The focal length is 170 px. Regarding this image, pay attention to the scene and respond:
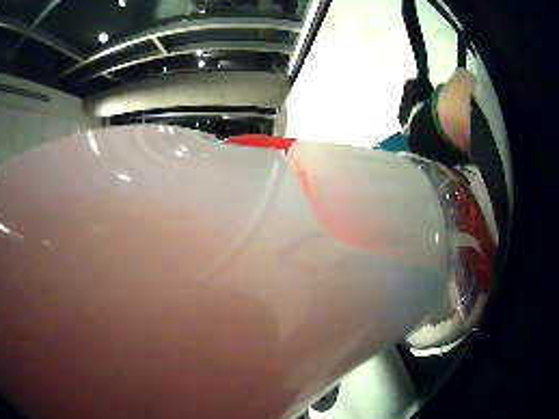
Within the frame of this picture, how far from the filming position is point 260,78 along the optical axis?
2129mm

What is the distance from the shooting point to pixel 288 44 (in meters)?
1.77

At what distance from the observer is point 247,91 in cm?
216.1

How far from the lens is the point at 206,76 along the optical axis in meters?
1.89

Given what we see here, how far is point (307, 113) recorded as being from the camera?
61.6 centimetres

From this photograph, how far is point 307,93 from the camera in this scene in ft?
1.97

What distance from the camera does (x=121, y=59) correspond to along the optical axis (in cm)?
106.4

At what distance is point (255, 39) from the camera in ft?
5.37
